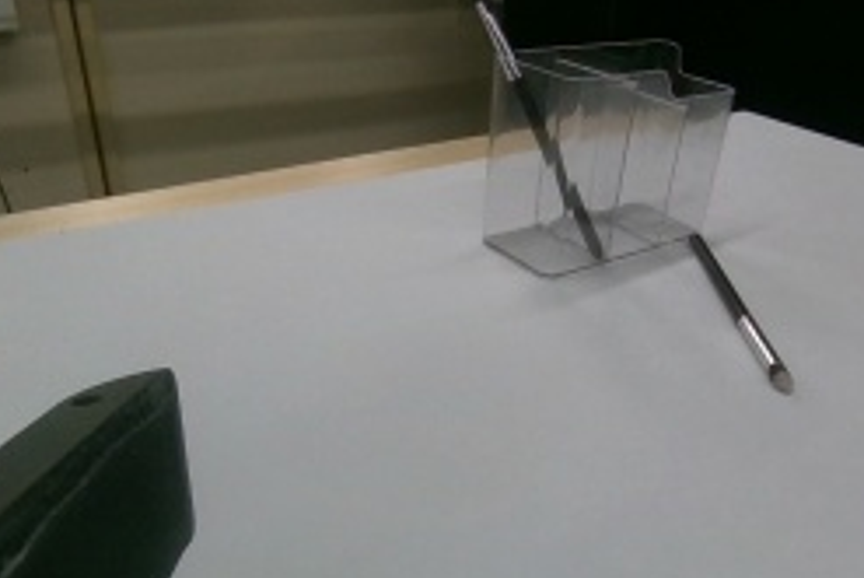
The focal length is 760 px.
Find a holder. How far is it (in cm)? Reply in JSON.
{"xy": [634, 113], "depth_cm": 36.5}
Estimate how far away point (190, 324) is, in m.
0.328
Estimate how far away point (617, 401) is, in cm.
30.1
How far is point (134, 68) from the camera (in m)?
1.373
